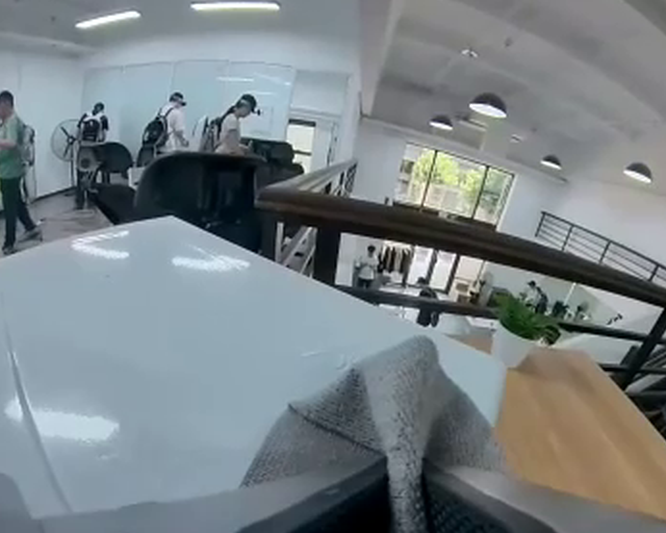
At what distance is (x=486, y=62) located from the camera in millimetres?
4270

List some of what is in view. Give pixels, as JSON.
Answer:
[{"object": "white table", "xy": [108, 345]}, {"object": "cloth", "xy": [376, 424]}]

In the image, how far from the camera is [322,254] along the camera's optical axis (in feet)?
2.58

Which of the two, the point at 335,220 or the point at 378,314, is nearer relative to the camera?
the point at 378,314

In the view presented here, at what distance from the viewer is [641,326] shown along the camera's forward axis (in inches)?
86.91

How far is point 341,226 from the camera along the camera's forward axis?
74.4 cm

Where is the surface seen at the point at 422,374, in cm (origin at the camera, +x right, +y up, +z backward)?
(3.2, -4.0, -10.0)

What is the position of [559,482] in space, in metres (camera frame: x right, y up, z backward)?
(0.361, -0.357, -0.308)

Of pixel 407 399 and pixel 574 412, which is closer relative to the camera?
pixel 407 399

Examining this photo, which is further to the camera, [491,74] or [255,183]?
[491,74]

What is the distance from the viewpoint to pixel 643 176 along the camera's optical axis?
3.10 meters

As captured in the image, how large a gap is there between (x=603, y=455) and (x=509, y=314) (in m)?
0.38

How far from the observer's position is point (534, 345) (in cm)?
55.3

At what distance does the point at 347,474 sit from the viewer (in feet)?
0.26

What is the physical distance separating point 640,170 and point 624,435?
5528mm

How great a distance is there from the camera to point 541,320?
559 mm

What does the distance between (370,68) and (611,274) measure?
3616 mm

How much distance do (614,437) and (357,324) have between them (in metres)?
0.68
